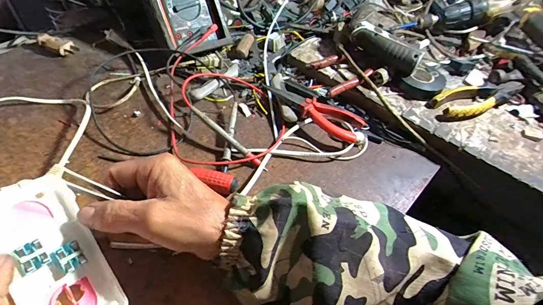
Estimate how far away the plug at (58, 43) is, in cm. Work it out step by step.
Edges: (36, 38), (79, 50)
Real size parallel to the image plane ≈ 7.1 cm
Apparent size = √((79 - 36)² + (50 - 38)²) = 45 px
Focal length ≈ 320 px
Distance = focal length · real size / apparent size = 320 · 7.1 / 45 = 50.5 cm
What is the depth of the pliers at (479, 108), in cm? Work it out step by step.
Edges: (425, 105), (522, 89)
Real size parallel to the image plane ≈ 15.4 cm
Apparent size = √((522 - 425)² + (105 - 89)²) = 98 px
Distance = focal length · real size / apparent size = 320 · 15.4 / 98 = 50.3 cm
